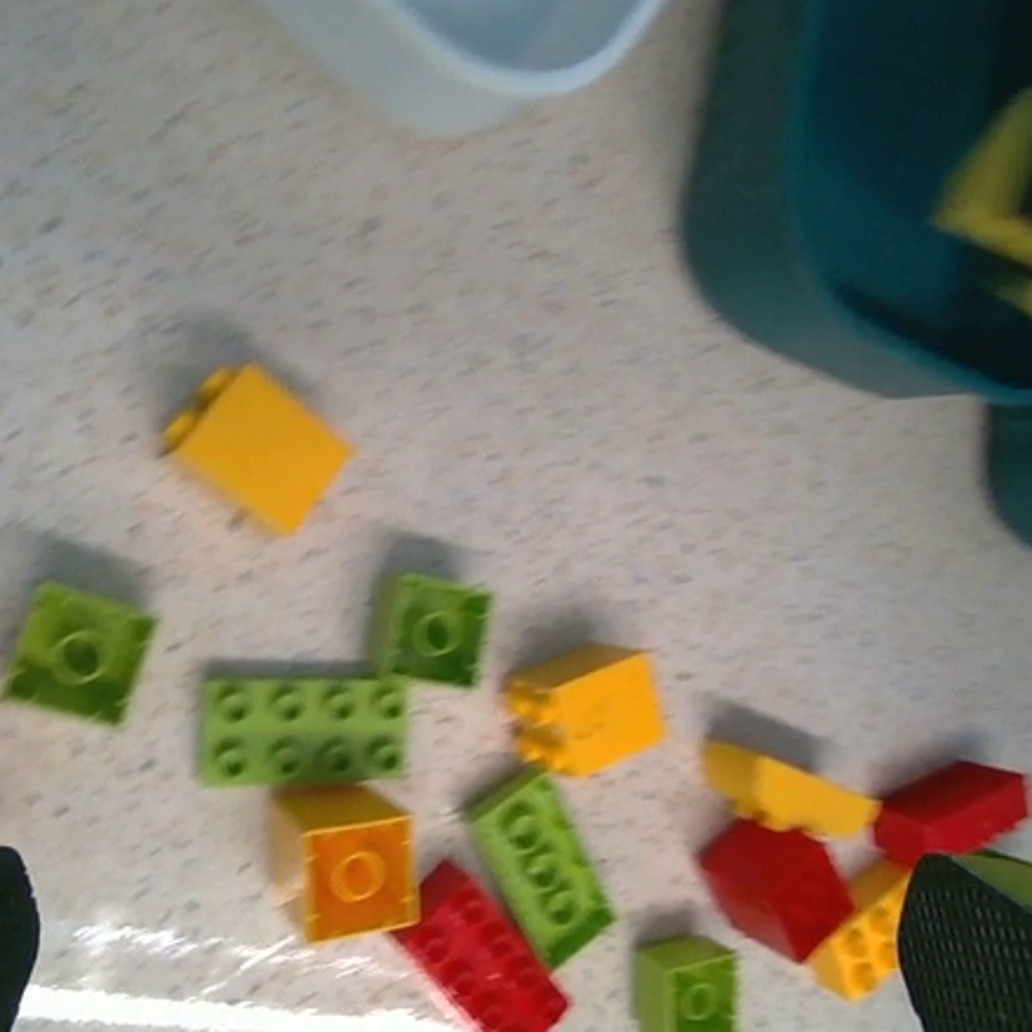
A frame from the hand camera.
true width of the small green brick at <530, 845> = 0.032 meters.
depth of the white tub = 0.230 meters.
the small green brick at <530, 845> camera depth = 0.307 meters.
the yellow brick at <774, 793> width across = 0.024 meters.
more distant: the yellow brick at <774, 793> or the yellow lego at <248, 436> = The yellow brick.
